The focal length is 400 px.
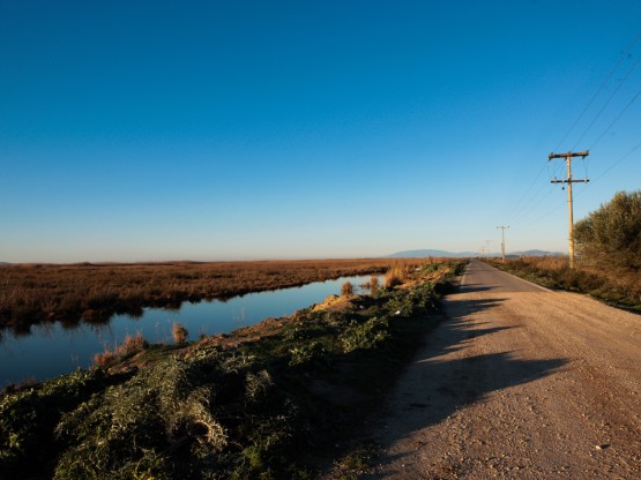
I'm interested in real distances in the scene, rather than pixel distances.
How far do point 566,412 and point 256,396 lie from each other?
4455 mm

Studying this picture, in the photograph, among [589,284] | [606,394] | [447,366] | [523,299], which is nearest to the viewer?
[606,394]

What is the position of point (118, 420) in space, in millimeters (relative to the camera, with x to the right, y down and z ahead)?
(-2365, 2120, 4690)

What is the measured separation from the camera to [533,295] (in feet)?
66.2

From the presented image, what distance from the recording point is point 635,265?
58.8 feet

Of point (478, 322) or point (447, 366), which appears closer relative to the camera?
point (447, 366)

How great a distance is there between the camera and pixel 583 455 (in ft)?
14.7

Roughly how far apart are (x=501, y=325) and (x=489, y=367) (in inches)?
198

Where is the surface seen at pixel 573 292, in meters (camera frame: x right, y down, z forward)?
(14.04, 2.93, 21.82)

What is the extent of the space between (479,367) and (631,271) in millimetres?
14856

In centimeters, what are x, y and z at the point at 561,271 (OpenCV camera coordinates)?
(1834, 244, 2987)

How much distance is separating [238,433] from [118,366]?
693 cm

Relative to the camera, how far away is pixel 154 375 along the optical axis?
5549 millimetres

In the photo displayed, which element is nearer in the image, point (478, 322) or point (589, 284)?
point (478, 322)

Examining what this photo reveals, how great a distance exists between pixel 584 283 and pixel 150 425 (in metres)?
25.6

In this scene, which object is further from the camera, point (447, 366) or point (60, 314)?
point (60, 314)

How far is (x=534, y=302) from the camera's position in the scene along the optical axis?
17.6m

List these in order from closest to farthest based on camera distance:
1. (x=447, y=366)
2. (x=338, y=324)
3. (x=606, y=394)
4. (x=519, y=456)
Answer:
1. (x=519, y=456)
2. (x=606, y=394)
3. (x=447, y=366)
4. (x=338, y=324)

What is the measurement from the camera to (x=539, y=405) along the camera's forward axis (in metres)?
6.01

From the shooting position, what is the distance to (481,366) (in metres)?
8.26

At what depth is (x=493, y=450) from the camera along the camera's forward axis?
4.66 metres

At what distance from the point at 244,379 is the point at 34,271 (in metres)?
68.1

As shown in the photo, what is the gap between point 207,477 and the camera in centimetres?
415
